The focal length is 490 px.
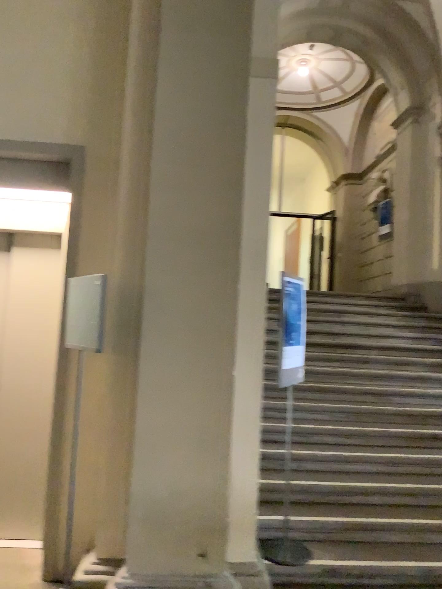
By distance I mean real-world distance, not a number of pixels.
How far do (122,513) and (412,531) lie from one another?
2.05 meters

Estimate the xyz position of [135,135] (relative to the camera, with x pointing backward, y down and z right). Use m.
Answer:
(-2.92, -0.91, -0.50)

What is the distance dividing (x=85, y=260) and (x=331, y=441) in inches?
105

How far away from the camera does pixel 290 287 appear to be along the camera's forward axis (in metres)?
3.25

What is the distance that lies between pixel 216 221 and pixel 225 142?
45 centimetres

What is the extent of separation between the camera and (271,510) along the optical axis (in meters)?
3.44

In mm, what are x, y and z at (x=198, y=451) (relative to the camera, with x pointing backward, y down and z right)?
(-2660, 883, -120)

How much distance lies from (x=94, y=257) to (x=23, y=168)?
80cm

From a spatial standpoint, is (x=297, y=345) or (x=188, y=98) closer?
(x=188, y=98)

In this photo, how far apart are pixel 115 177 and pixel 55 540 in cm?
214

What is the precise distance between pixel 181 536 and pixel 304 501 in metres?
1.27

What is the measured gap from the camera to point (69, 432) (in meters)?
2.74

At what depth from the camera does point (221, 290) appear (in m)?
2.73

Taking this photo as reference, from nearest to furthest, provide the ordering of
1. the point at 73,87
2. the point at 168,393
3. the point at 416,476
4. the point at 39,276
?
the point at 168,393, the point at 73,87, the point at 39,276, the point at 416,476

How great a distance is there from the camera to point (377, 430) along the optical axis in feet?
14.9

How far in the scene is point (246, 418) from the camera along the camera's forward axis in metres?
2.79

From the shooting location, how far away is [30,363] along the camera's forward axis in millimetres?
3555

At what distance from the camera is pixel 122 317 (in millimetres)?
2838

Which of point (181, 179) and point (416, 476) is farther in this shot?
point (416, 476)

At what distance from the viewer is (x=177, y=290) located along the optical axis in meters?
2.72

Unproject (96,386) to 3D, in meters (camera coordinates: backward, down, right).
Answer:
(-3.02, 0.61, -0.76)

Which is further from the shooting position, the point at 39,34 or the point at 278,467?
the point at 278,467

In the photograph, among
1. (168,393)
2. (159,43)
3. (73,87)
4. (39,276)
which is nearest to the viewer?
(168,393)
